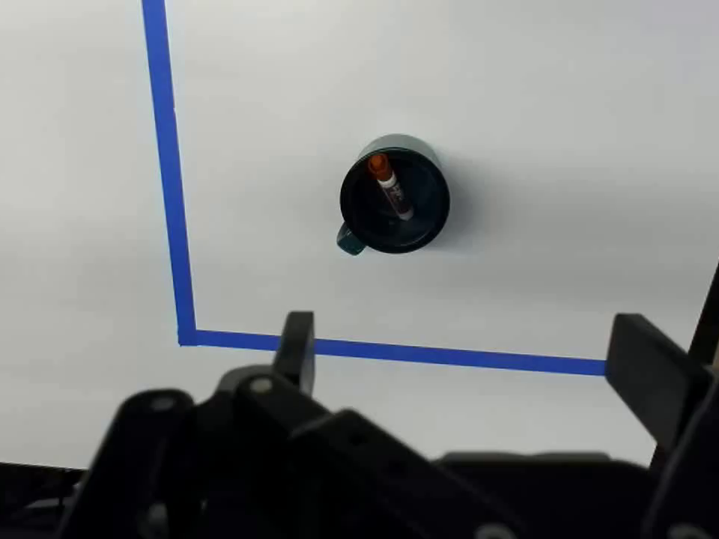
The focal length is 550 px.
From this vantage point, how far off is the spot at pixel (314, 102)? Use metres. 0.577
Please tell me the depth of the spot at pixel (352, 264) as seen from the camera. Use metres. 0.650
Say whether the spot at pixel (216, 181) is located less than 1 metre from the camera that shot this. Yes
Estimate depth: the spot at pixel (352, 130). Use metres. 0.586
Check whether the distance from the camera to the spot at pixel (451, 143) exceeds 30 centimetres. Yes
